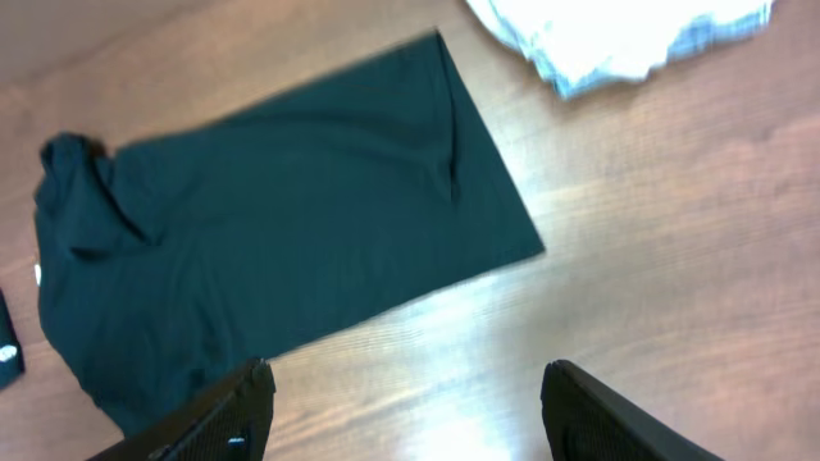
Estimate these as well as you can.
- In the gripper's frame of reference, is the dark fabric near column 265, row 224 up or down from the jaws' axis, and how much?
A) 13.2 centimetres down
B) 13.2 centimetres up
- A
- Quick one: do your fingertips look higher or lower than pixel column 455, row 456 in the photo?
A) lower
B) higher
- B
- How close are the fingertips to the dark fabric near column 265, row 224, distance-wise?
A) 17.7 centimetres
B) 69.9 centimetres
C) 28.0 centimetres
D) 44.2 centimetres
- D
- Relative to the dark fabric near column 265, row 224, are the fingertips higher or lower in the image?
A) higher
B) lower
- B
